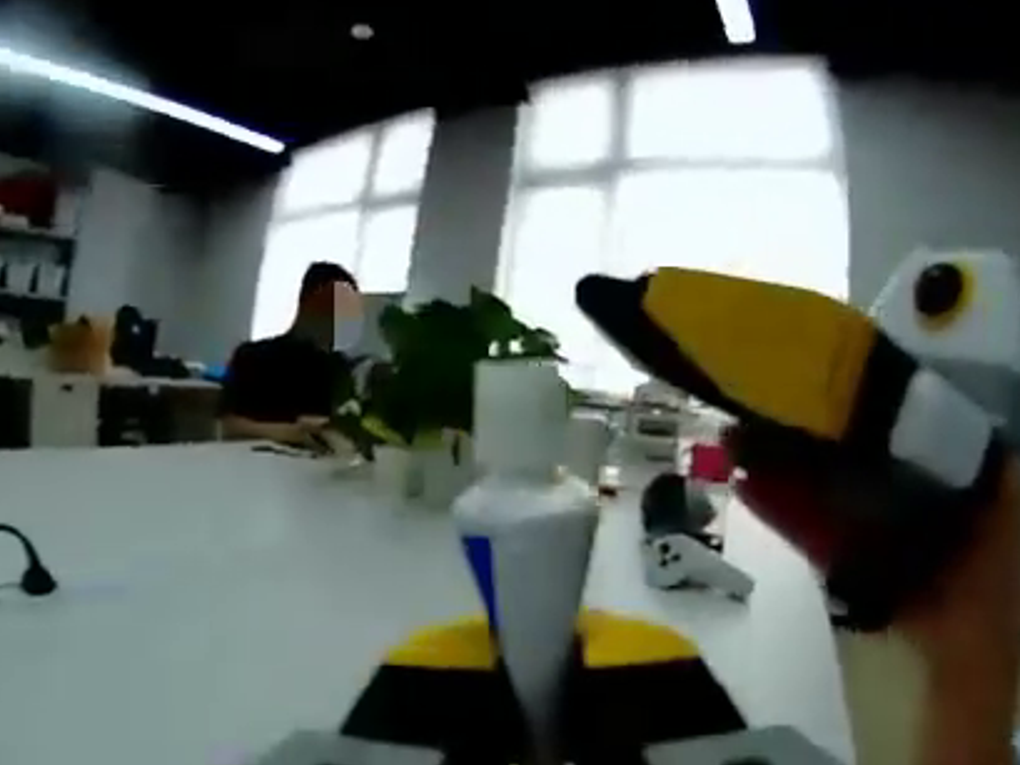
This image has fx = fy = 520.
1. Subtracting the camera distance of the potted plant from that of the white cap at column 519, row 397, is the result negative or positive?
negative
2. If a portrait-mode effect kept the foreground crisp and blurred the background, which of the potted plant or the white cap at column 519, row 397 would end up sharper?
the white cap
